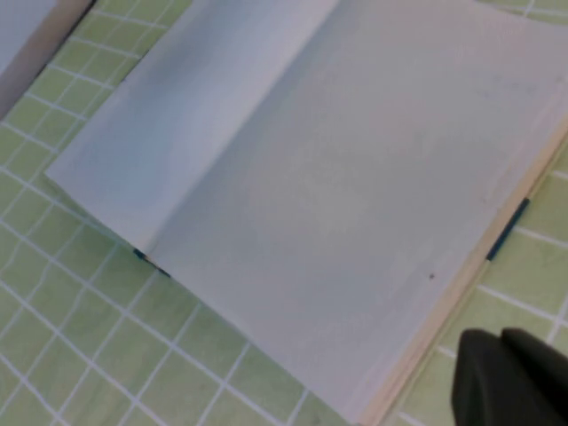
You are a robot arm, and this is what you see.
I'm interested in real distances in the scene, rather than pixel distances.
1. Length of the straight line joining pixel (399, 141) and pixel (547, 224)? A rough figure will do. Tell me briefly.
Roughly 10 cm in a straight line.
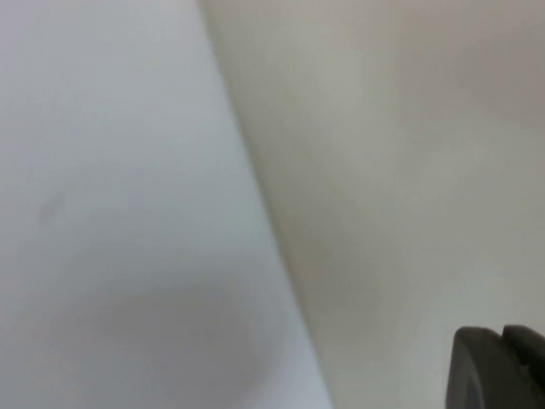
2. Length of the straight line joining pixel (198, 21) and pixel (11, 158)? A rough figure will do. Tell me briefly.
Roughly 7 cm in a straight line.
